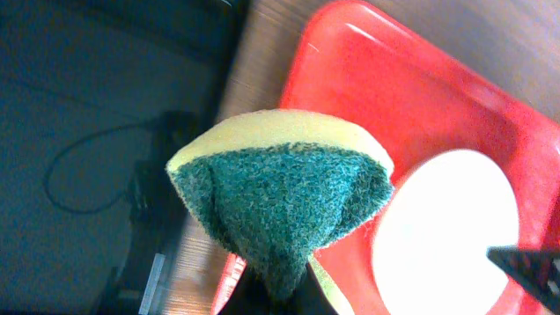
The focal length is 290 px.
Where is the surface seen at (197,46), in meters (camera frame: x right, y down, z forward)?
(-0.058, -0.079, 0.202)

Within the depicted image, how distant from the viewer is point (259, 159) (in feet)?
0.21

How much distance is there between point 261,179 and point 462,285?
1.189ft

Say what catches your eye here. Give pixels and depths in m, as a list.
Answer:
- red tray [395,104]: 0.268 m

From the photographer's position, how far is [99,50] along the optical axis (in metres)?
0.18

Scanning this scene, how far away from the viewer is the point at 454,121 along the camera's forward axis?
29.7cm

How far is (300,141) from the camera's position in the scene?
63 mm

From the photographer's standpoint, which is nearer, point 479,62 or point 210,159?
point 210,159

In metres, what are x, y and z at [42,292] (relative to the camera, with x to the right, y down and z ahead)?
(-0.155, 0.088, 0.185)

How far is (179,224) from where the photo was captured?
8.26 inches

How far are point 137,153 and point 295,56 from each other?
0.14m

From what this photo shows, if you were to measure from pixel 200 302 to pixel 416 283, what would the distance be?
0.22 meters

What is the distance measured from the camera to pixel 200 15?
20.1 centimetres

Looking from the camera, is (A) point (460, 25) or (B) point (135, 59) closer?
(B) point (135, 59)

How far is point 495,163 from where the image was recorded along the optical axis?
0.33m

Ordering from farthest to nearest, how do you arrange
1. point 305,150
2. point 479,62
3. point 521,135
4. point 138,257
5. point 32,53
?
point 521,135 → point 479,62 → point 138,257 → point 32,53 → point 305,150

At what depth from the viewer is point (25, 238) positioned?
0.18 metres

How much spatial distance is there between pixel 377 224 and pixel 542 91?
0.28 metres
